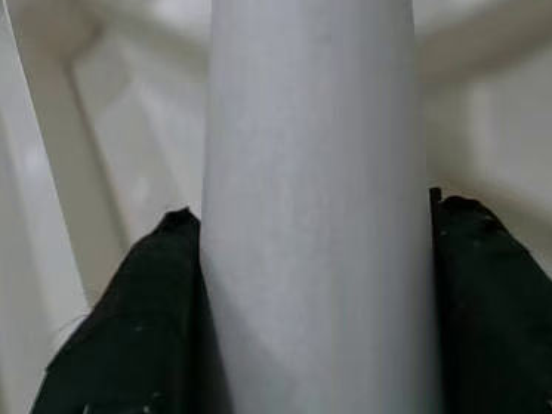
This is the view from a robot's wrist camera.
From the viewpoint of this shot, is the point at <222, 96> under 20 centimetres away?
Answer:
Yep
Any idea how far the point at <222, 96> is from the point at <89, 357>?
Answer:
A straight line from the point at <222, 96> to the point at <89, 357> would be 3.9 centimetres long.
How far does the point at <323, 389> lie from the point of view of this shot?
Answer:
Relative to the camera, the point at <323, 389> sits at a depth of 7.2 centimetres.
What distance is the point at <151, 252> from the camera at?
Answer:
The estimated depth of the point at <151, 252> from the camera is 7.8 centimetres.
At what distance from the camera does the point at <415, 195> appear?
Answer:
Along the camera's viewing axis, the point at <415, 195> is 8.0 centimetres out.
